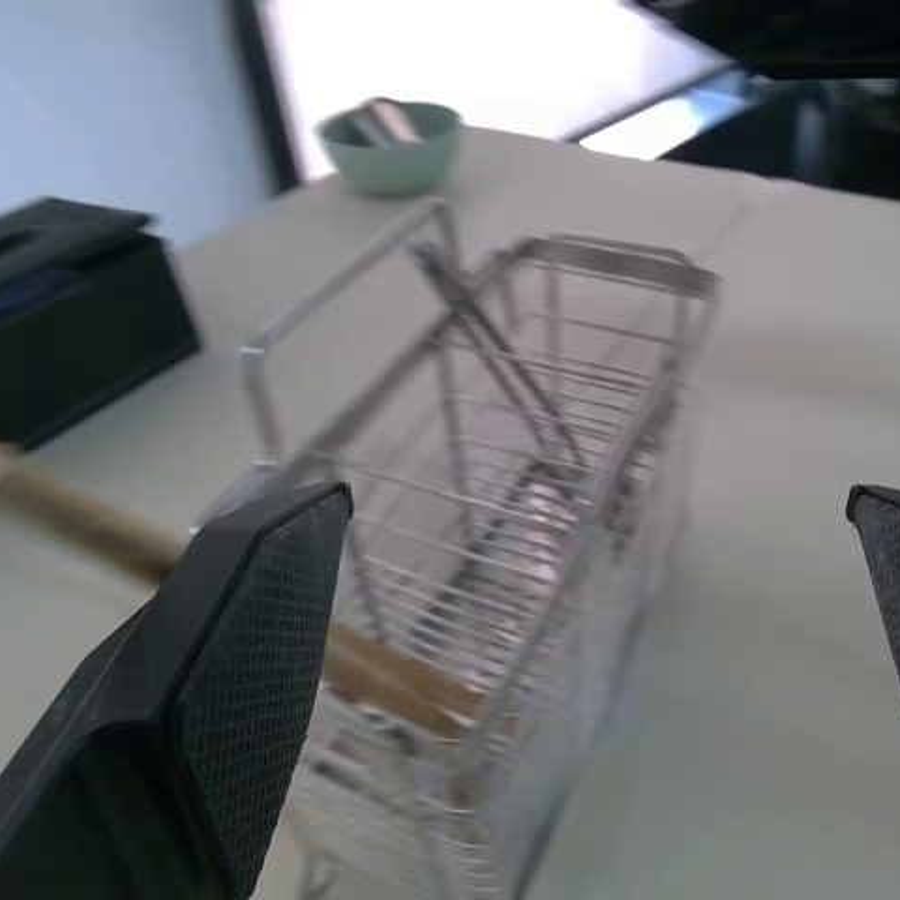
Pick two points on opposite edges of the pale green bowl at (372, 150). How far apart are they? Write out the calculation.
Physical size ≈ 11.9 cm
Endpoints: (327, 150), (456, 150)
Apparent size = 456 − 327 = 129 px
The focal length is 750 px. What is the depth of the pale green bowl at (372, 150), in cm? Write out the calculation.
Distance = focal length × physical size / apparent size = 750 × 11.9 / 129 = 69.2 cm
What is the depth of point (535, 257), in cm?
29.7
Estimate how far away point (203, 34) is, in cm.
85.7
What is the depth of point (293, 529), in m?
0.082
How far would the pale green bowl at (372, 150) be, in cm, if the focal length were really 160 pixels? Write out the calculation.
Distance = focal length × physical size / apparent size = 160 × 11.9 / 129 = 14.8 cm
